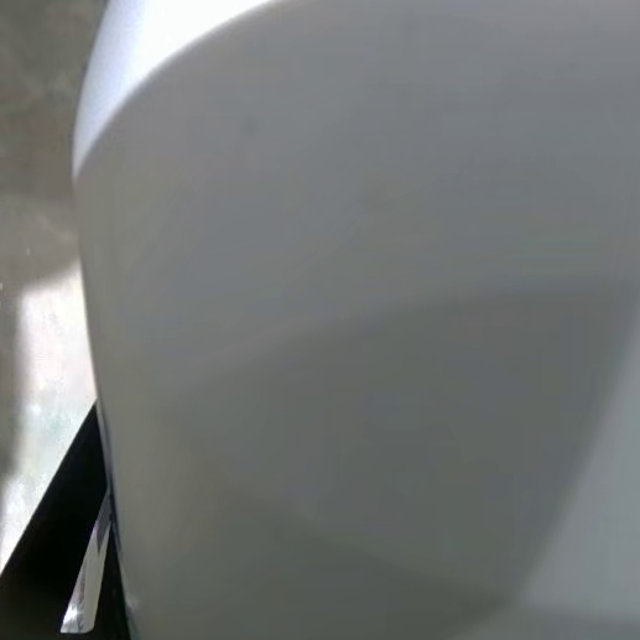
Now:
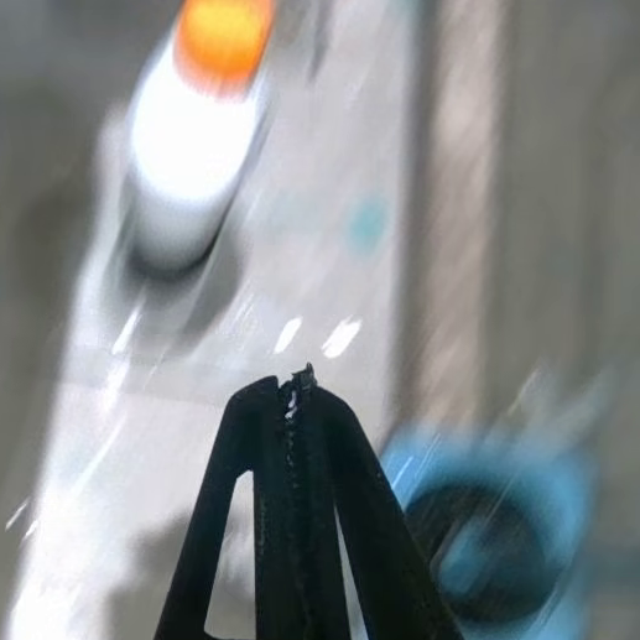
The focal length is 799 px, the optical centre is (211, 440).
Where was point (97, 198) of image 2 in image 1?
[14, 398]
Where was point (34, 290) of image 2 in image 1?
out of view
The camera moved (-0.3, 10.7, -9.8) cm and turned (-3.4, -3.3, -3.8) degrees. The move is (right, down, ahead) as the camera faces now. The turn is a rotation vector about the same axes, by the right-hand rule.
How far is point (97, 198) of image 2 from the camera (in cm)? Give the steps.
Same point in image 1: (14, 398)
Lens distortion: small
With the camera's turn undone = (14, 398) rotated by (3.4, 3.3, 3.8) degrees = (66, 340)
Disparity in y = 340 - 198 = 142 px
Pixels from centre = 340 - 440 = -100 px
Depth = (focal length * move down - pixels from centre * move ahead) / disparity = (799 * 10.7 - (-100) * (-9.8)) / 142 = (8549.3 - 980) / 142 = 7569.3 / 142 = 53.3 cm
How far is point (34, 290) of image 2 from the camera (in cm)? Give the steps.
Same point in image 1: out of view, so can't triangulate
Depth by eye ~ 52.1 cm
